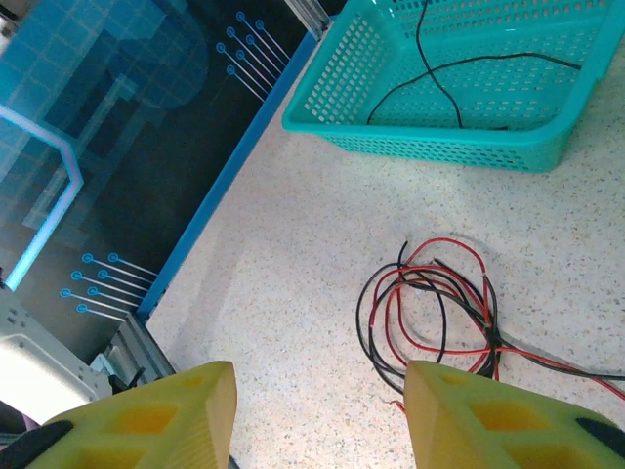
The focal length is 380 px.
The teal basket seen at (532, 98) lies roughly forty-four centimetres from the fingertips.
